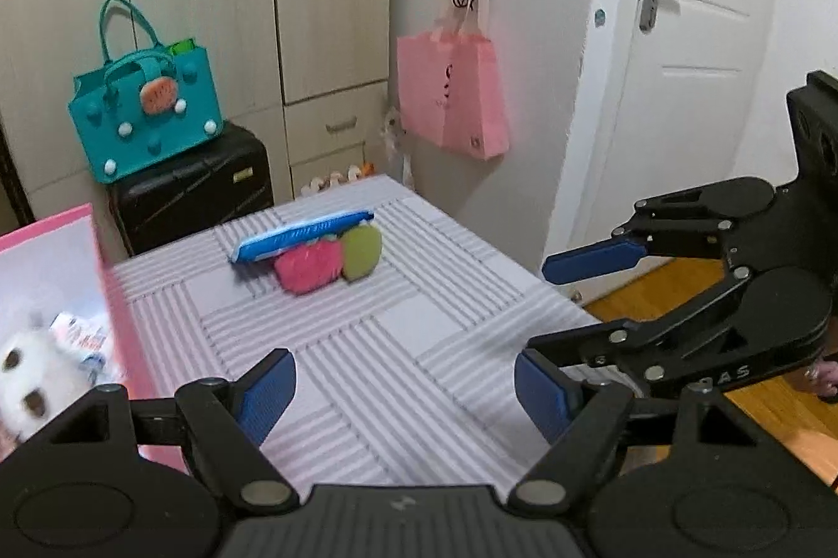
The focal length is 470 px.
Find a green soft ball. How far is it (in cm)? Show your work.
Pixel: (362, 252)
Endpoints: (358, 225), (364, 276)
Apparent size = √((364 - 358)² + (276 - 225)²) = 51 px
Physical size ≈ 4.7 cm
Depth = focal length · physical size / apparent size = 470 · 4.7 / 51 = 43.3 cm
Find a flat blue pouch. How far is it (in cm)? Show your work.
Pixel: (298, 235)
Endpoints: (230, 258), (372, 209)
Apparent size = √((372 - 230)² + (258 - 209)²) = 150 px
Physical size ≈ 13.3 cm
Depth = focal length · physical size / apparent size = 470 · 13.3 / 150 = 41.7 cm
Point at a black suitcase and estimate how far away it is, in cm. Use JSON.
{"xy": [195, 187], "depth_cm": 89.1}
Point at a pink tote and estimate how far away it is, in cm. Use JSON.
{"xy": [452, 96], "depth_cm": 103.8}
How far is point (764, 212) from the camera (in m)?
0.18
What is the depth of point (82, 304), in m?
0.35
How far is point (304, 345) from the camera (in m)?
0.36
